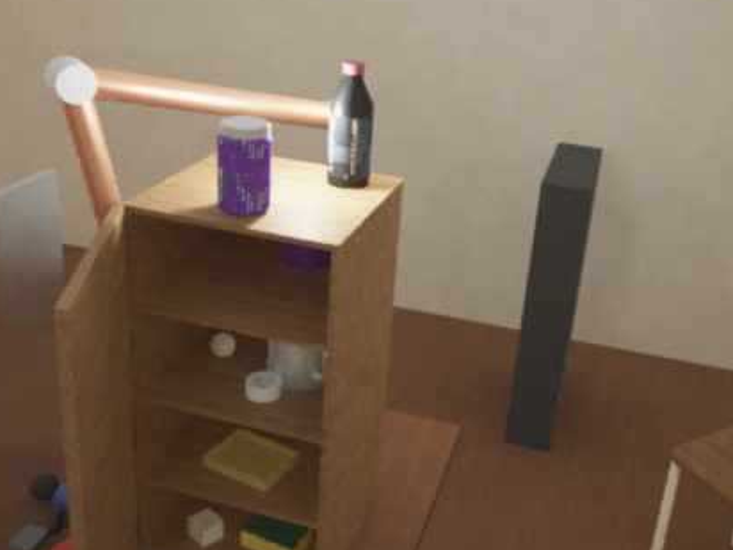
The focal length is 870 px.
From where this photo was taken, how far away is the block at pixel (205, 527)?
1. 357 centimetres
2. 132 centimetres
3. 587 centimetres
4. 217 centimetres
2

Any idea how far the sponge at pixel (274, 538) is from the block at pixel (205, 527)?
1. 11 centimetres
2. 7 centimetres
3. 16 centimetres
1

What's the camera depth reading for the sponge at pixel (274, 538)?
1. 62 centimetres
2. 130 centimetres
2

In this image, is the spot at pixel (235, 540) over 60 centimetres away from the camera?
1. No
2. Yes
2

